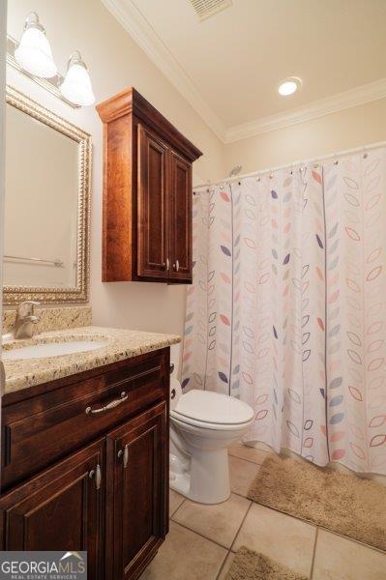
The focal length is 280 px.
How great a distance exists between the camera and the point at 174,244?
1652 mm

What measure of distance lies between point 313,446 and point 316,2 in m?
2.55

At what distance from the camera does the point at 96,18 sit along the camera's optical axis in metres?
1.44

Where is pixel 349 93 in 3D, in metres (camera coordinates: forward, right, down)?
(2.17, 1.23, -1.54)

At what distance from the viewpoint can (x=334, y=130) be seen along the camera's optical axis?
7.48 ft

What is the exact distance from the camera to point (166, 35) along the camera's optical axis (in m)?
1.73

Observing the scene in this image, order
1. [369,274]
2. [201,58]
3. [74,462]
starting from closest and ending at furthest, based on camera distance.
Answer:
1. [74,462]
2. [369,274]
3. [201,58]

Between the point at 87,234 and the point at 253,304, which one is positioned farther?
the point at 253,304

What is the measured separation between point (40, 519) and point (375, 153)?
2109mm

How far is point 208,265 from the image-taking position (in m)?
2.07

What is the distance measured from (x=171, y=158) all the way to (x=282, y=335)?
4.22 feet

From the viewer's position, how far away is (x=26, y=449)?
2.01ft

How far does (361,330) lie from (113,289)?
1431mm

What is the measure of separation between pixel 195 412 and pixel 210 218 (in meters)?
1.32

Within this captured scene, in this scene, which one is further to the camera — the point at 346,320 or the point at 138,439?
the point at 346,320

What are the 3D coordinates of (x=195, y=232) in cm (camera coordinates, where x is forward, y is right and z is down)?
(212, 2, -44)

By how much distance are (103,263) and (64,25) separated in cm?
110

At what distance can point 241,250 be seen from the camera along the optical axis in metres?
1.93

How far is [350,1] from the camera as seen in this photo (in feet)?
4.99

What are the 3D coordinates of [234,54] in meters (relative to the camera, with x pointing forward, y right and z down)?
(1.85, 0.28, -1.57)

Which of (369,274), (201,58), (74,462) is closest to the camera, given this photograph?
(74,462)

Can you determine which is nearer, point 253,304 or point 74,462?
point 74,462

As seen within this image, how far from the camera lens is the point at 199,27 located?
167cm
